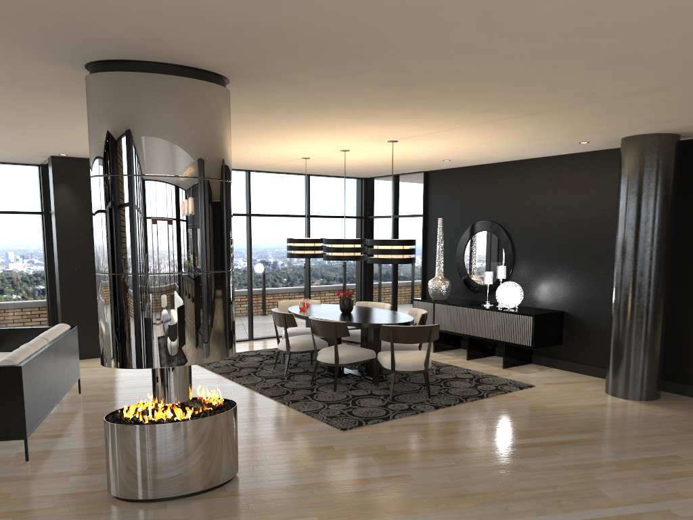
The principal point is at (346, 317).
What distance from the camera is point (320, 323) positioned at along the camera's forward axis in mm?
6544

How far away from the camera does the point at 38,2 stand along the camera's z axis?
8.61 feet

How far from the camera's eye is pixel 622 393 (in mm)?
6377

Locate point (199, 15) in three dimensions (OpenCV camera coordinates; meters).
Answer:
(-0.68, -1.40, 2.78)

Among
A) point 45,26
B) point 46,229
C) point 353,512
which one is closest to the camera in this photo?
point 45,26

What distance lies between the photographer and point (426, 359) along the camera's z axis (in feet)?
20.6

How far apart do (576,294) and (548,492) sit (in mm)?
4058

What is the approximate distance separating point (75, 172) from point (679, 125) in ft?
23.3

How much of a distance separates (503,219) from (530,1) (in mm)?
5919

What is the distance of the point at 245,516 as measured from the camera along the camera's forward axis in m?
3.70

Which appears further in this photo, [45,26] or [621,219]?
[621,219]

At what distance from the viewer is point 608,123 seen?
17.8 ft

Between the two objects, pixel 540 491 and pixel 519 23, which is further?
pixel 540 491

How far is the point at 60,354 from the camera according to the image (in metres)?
5.67

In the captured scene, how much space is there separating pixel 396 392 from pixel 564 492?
270 centimetres

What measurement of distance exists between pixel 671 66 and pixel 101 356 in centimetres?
394

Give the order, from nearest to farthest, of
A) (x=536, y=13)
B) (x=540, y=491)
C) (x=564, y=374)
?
1. (x=536, y=13)
2. (x=540, y=491)
3. (x=564, y=374)

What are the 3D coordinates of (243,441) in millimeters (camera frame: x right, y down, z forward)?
(-872, 1046, 5047)

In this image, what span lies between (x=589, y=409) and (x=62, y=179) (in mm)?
7021

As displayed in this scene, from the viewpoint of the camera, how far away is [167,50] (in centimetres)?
331

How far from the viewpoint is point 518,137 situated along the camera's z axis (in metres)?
6.24

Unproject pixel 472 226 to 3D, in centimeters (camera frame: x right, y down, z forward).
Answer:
(186, -133, 879)

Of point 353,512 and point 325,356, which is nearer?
point 353,512
